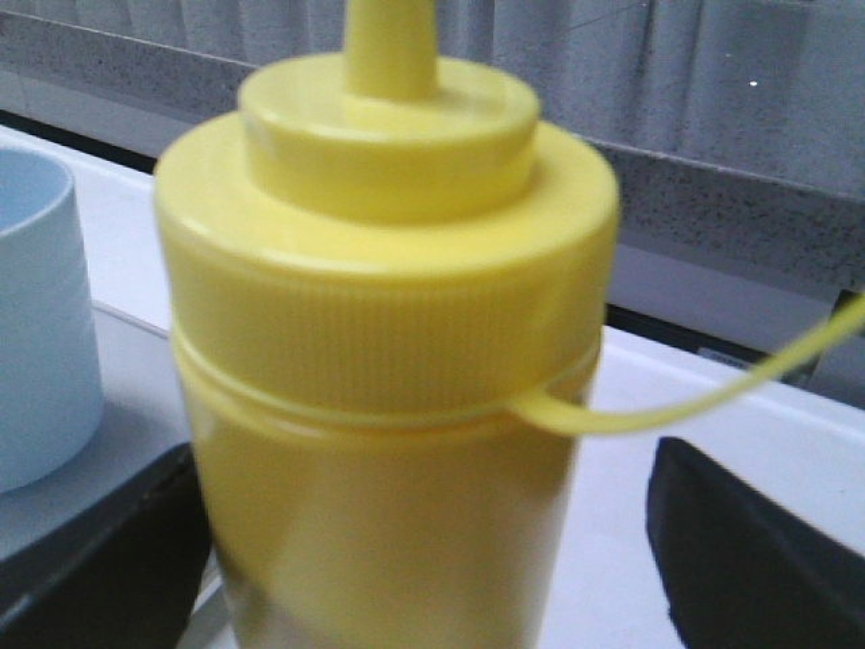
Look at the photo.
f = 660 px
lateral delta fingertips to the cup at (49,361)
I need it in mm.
105 millimetres to the left

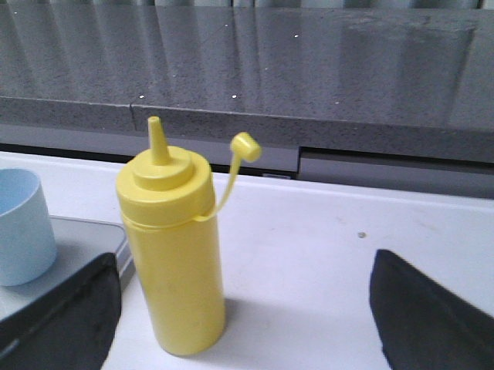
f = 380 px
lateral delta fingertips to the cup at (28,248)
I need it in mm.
180 millimetres to the left

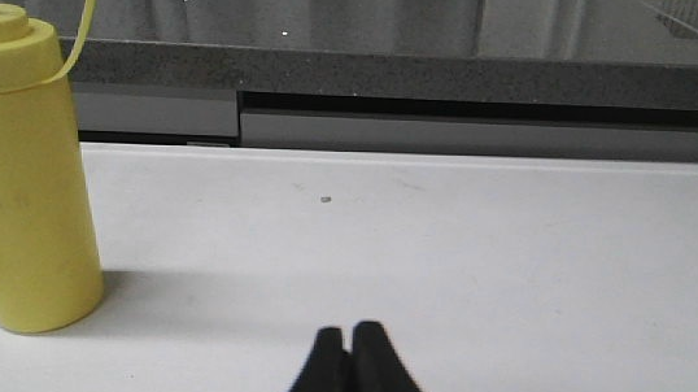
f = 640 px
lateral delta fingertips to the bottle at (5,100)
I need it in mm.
160 millimetres to the left

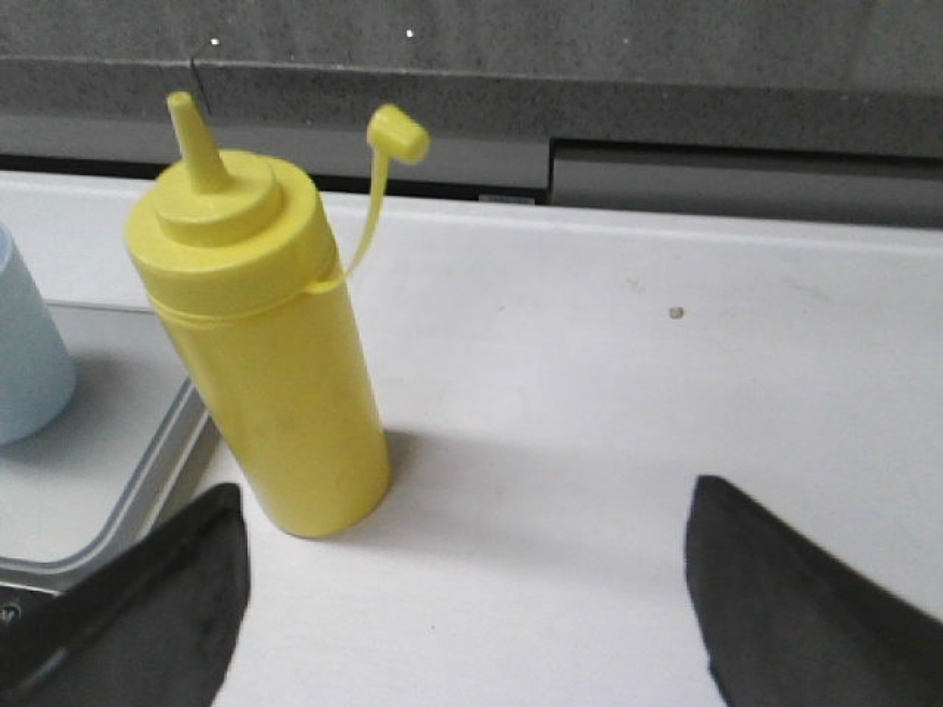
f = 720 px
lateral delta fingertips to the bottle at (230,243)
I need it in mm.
73 millimetres to the left

